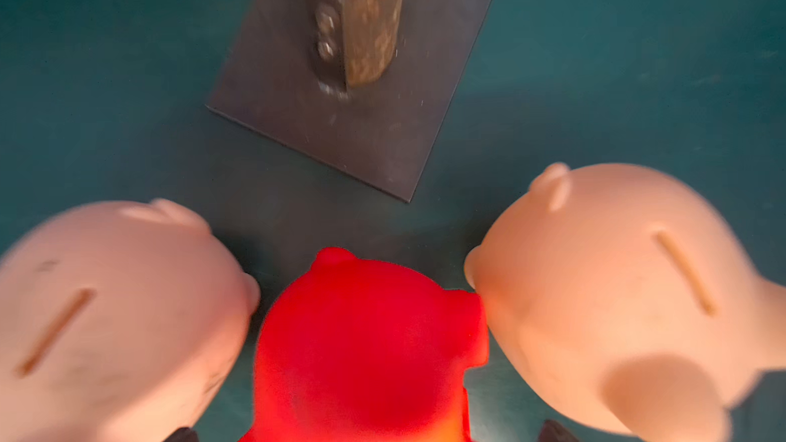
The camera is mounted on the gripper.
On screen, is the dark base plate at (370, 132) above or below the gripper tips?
Above
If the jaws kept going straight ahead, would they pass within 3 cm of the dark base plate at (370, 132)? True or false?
False
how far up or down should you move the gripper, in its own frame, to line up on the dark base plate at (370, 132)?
Up 4.0 cm
